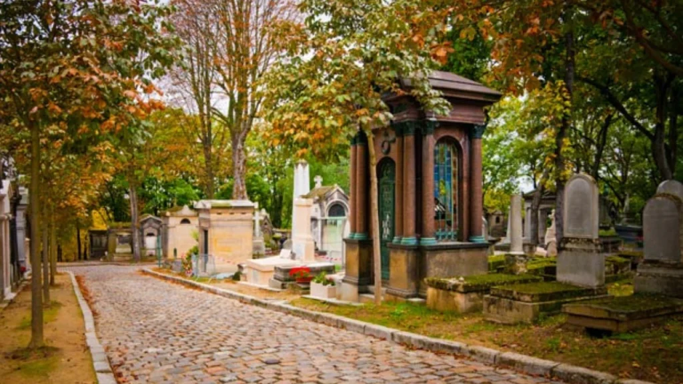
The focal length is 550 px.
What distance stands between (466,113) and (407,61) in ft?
7.59

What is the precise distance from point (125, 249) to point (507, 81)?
35.9 meters

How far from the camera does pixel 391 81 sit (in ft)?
35.6

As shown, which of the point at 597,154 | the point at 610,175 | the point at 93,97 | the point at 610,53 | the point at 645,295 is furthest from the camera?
the point at 610,175

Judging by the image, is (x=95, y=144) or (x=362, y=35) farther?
(x=362, y=35)

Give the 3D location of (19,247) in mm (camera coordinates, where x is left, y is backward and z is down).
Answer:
(12332, -21203, 2130)

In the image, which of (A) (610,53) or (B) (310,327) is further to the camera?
(A) (610,53)

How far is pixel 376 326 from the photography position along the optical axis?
8992 millimetres

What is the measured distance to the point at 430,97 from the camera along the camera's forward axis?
10414 millimetres

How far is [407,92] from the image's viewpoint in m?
11.0

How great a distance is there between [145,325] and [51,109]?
5159 millimetres

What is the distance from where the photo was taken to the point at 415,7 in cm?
781

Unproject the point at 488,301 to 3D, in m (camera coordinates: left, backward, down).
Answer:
(-2.41, -9.07, 1.78)

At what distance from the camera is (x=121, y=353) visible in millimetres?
7977

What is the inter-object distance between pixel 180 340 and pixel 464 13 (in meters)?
6.37

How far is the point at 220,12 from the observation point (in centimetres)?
2352

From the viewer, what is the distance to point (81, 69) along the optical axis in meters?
7.32

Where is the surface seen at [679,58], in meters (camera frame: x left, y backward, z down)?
(-9.88, -16.22, -3.91)

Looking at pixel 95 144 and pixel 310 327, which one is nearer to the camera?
pixel 95 144

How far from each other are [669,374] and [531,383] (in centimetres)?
134

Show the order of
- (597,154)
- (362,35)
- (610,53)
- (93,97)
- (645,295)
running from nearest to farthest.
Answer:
(93,97)
(645,295)
(362,35)
(610,53)
(597,154)

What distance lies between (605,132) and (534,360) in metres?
22.2

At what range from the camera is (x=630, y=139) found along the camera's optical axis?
3234 cm
